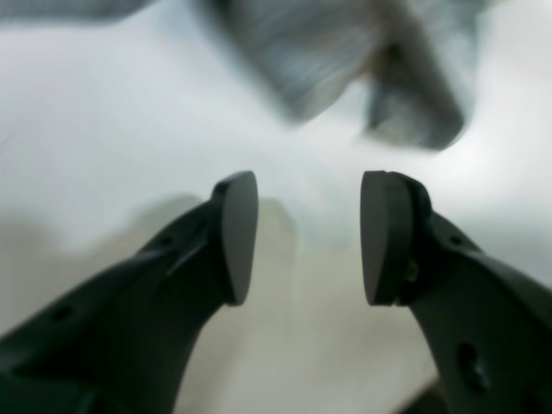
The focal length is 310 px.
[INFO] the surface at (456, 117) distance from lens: 19.3 cm
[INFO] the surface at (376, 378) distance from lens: 15.8 cm
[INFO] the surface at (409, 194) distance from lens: 8.5 cm
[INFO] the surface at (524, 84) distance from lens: 22.6 cm
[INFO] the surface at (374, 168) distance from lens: 18.8 cm
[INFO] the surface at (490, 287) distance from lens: 5.9 cm
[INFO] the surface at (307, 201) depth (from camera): 17.7 cm
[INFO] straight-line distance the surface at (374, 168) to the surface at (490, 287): 13.6 cm
